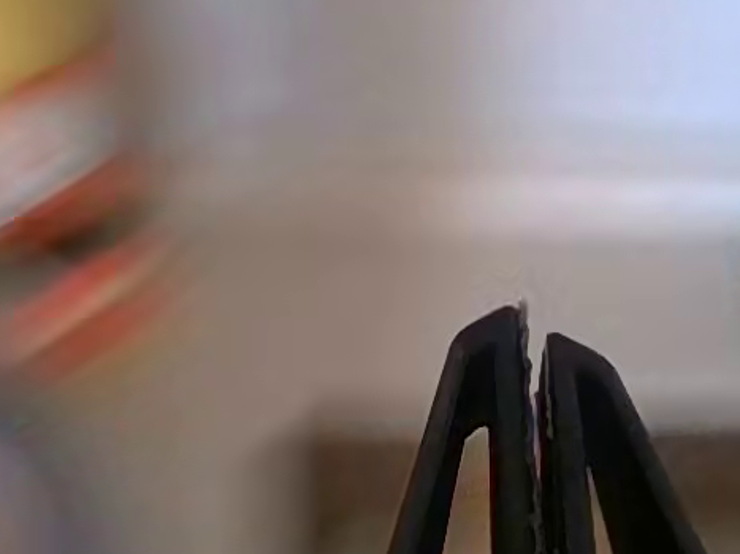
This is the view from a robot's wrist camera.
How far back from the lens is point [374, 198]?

46.0 cm

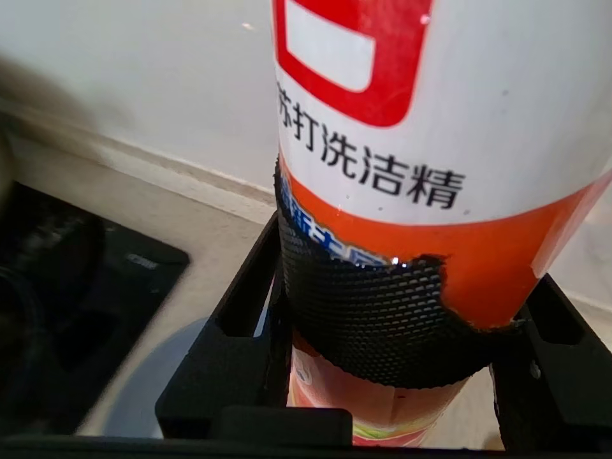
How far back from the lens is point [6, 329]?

37.0 cm

